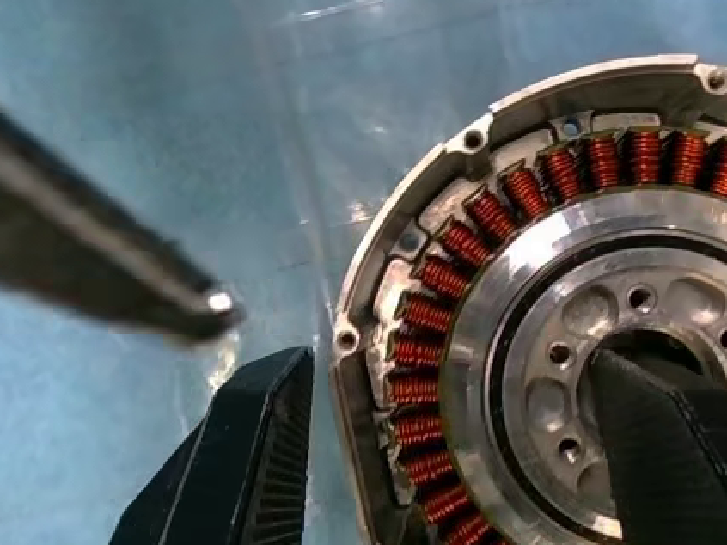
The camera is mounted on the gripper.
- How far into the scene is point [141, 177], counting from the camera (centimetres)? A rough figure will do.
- Around 13 cm
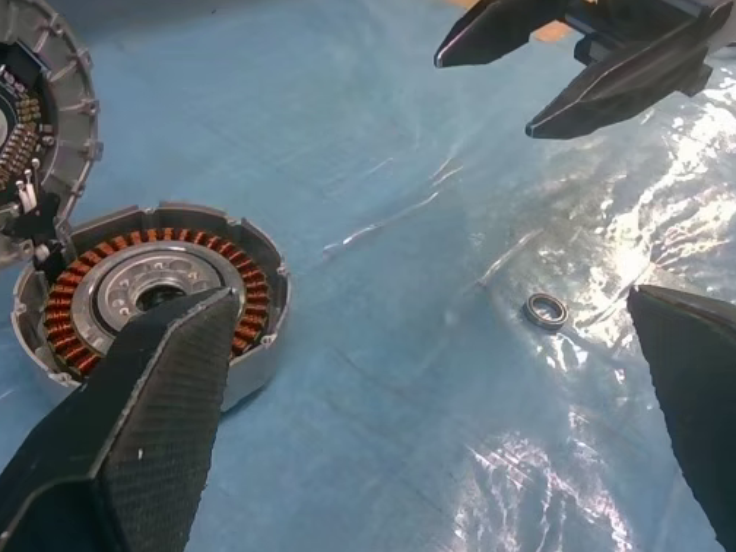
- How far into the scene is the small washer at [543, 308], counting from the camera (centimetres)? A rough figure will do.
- Around 28 cm
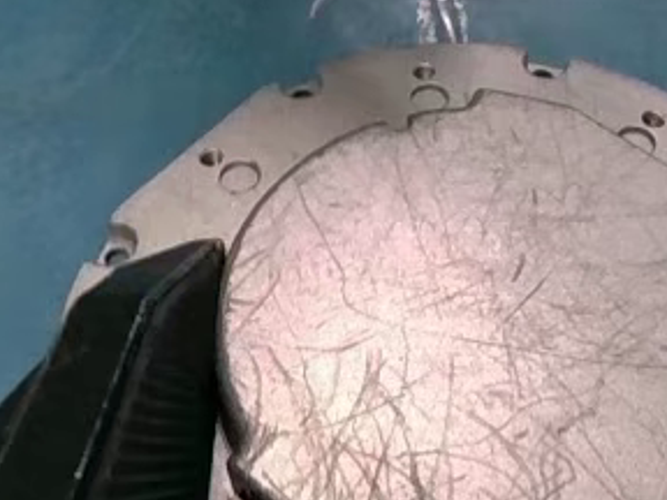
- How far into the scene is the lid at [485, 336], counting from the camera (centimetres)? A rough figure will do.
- Around 9 cm
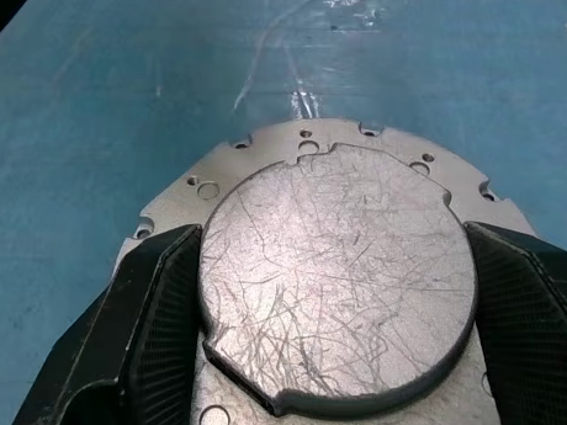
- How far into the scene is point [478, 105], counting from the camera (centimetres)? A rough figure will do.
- Around 18 cm
